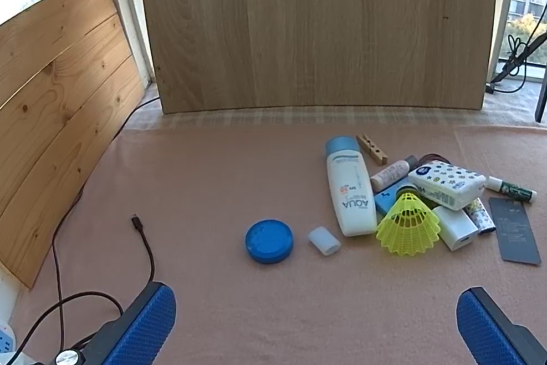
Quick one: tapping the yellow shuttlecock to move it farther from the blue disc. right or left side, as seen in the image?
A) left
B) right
A

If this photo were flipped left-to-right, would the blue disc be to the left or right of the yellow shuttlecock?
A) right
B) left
A

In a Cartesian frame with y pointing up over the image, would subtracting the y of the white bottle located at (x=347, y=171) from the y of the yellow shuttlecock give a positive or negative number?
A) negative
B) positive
A

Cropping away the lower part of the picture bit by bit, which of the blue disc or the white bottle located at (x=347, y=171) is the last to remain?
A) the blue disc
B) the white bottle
B

